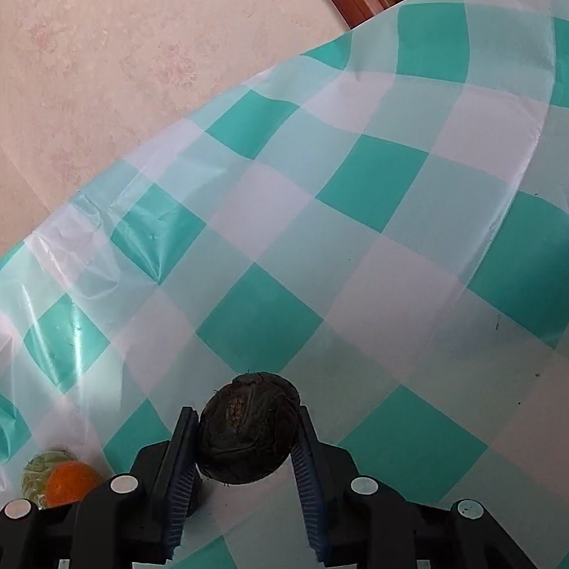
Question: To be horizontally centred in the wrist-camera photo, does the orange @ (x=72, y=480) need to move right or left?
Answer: Right.

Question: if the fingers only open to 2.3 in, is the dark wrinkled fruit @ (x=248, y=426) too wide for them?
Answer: No.

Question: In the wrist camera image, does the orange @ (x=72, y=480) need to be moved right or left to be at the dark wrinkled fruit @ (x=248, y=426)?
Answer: Right.

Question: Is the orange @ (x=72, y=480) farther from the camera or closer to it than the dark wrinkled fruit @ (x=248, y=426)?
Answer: Farther.

